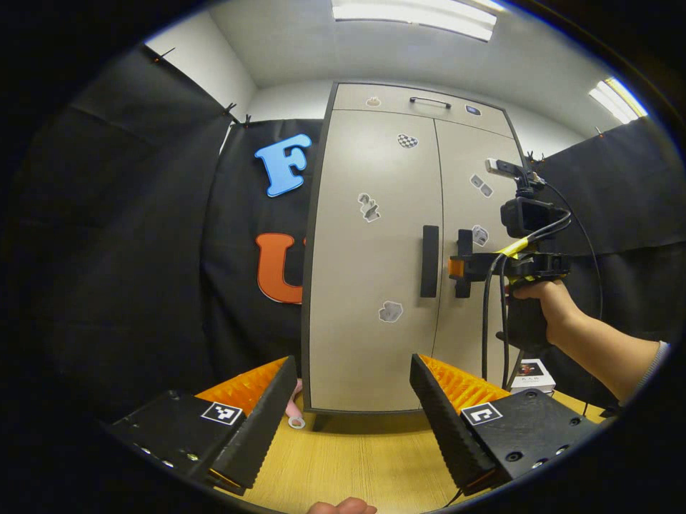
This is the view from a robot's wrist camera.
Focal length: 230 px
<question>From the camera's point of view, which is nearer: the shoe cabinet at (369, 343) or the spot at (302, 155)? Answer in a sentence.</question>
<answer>The nearer to the camera, of the shoe cabinet at (369, 343) and the spot at (302, 155), is the shoe cabinet at (369, 343).</answer>
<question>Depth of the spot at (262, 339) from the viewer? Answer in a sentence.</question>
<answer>In camera coordinates, the spot at (262, 339) has a depth of 87.4 centimetres.</answer>
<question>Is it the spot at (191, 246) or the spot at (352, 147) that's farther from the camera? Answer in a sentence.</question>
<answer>Between the spot at (191, 246) and the spot at (352, 147), the one lying at greater depth is the spot at (191, 246).</answer>
